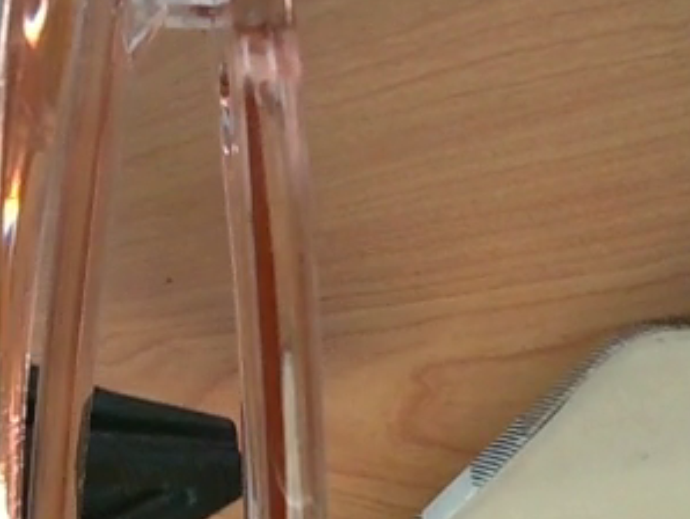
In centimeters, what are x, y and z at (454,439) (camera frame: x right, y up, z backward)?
(3.1, -5.1, -25.8)

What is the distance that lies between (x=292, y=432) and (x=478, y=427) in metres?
0.175

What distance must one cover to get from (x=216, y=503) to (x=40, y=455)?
0.139 meters

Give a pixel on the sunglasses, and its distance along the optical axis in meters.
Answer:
(274, 283), 0.088 meters

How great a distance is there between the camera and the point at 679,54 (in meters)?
0.248

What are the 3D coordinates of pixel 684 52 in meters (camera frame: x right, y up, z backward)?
(0.085, 0.051, -0.248)

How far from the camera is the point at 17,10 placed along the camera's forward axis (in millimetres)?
92

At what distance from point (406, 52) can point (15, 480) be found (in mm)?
245

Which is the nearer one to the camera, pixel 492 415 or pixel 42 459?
pixel 42 459

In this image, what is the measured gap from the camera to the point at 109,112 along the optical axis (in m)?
0.094

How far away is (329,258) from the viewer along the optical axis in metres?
0.308

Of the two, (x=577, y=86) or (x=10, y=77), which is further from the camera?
(x=577, y=86)

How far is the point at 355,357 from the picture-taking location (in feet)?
0.950

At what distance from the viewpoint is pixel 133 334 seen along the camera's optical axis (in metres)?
0.369

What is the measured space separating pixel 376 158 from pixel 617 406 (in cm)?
14.0

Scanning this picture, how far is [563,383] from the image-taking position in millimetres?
192

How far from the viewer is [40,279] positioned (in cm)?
9.0

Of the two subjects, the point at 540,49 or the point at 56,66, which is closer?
the point at 56,66
